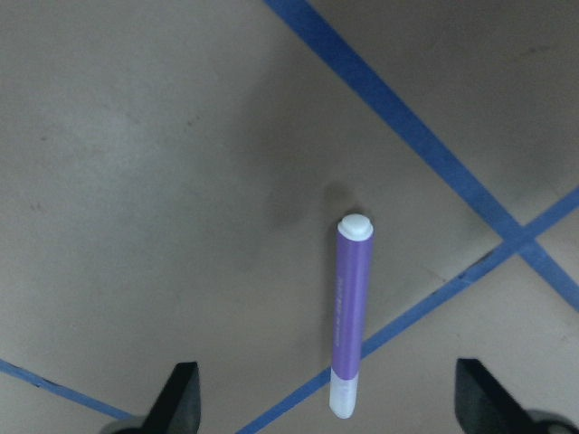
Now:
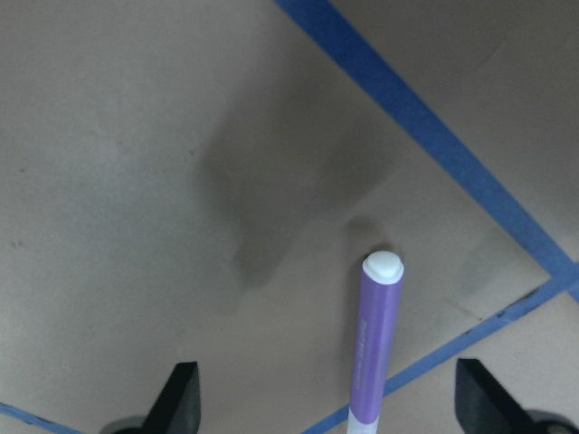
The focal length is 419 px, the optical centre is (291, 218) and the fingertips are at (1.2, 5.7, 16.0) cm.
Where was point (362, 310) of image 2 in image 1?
[338, 268]
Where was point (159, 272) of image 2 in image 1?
[161, 234]
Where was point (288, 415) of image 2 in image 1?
[276, 377]
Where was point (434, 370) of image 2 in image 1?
[406, 331]
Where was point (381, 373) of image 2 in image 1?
[357, 330]
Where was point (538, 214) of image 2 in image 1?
[488, 182]
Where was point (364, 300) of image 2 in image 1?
[339, 258]
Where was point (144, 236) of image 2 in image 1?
[148, 200]
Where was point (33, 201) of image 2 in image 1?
[52, 166]
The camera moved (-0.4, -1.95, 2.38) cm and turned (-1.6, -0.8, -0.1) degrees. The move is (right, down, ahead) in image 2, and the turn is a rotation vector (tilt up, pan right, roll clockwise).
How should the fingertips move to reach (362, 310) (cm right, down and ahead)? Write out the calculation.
In image 1: (338, 268)
Lens distortion: small
Without the rotation = (338, 268) rotated by (1.6, 0.8, 0.1) degrees = (344, 256)
Parallax in y = 256 - 310 = -54 px
Pixels from centre = 256 - 218 = 38 px
Depth = (focal length * move down - pixels from centre * move ahead) / parallax = (419 * (-1.95) - 38 * 2.38) / (-54) = (-817.05 - 90.44) / (-54) = -907.49 / (-54) = 16.8 cm
Right of the camera = (x - centre x) * depth / focal length = (362 - 291) * 16.8 / 419 = 2.8 cm
Down from the camera = (y - centre y) * depth / focal length = (310 - 218) * 16.8 / 419 = 3.7 cm
From the fingertips = (right, down, depth) - fingertips = (2.8, 3.7, 16.8) - (1.2, 5.7, 16.0) = (1.6, -2.0, 0.8) cm
Would the fingertips close on that exact spot? no
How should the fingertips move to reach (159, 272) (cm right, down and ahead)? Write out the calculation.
In image 1: (161, 234)
Lens distortion: small
Without the rotation = (161, 234) rotated by (1.6, 0.8, 0.1) degrees = (167, 222)
Parallax in y = 222 - 272 = -50 px
Pixels from centre = 222 - 218 = 4 px
Depth = (focal length * move down - pixels from centre * move ahead) / parallax = (419 * (-1.95) - 4 * 2.38) / (-50) = (-817.05 - 9.52) / (-50) = -826.57 / (-50) = 16.5 cm
Right of the camera = (x - centre x) * depth / focal length = (159 - 291) * 16.5 / 419 = -5.2 cm
Down from the camera = (y - centre y) * depth / focal length = (272 - 218) * 16.5 / 419 = 2.1 cm
From the fingertips = (right, down, depth) - fingertips = (-5.2, 2.1, 16.5) - (1.2, 5.7, 16.0) = (-6.4, -3.6, 0.5) cm
Would the fingertips close on that exact spot? no
